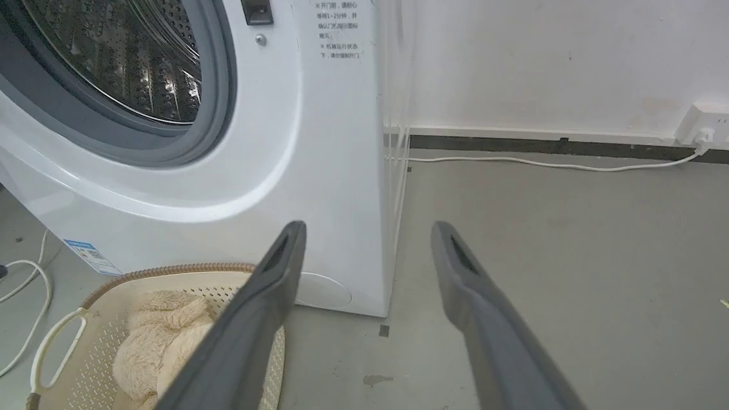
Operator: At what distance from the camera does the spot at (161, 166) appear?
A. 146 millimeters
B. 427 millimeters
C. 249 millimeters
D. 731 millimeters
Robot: B
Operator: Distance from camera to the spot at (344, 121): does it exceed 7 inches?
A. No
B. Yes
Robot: B
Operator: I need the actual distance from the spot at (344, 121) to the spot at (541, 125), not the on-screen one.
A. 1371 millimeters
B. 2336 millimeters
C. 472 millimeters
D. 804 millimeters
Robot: D
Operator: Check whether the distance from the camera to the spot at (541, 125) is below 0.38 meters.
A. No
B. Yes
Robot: A
